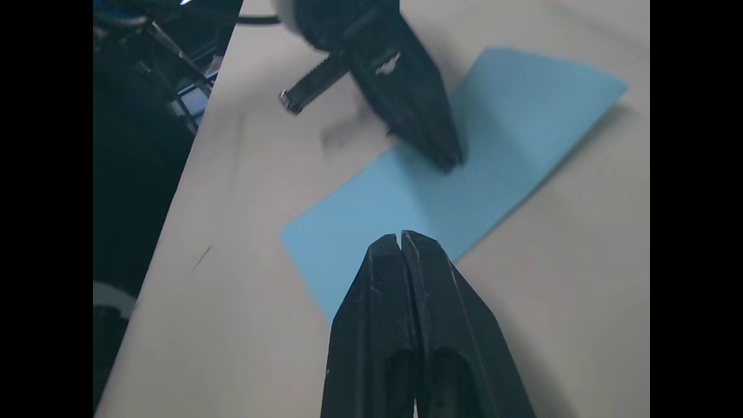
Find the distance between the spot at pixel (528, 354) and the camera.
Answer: Seen from the camera, the spot at pixel (528, 354) lies at a depth of 10.2cm.
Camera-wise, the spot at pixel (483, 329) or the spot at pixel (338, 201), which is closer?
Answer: Comparing the spot at pixel (483, 329) and the spot at pixel (338, 201), the smaller distance from the camera belongs to the spot at pixel (483, 329).
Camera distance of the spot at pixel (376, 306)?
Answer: The spot at pixel (376, 306) sits 6.5cm from the camera.
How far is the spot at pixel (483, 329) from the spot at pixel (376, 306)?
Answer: Between the spot at pixel (483, 329) and the spot at pixel (376, 306), the distance is 2.0cm.
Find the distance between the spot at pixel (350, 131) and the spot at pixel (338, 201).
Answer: The segment joining the spot at pixel (350, 131) and the spot at pixel (338, 201) has a length of 5.3cm.
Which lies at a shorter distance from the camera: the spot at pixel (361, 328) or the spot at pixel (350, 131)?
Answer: Between the spot at pixel (350, 131) and the spot at pixel (361, 328), the nearer to the camera turns out to be the spot at pixel (361, 328).
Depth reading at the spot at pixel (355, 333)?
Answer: In this image, the depth of the spot at pixel (355, 333) is roughly 6.1cm.
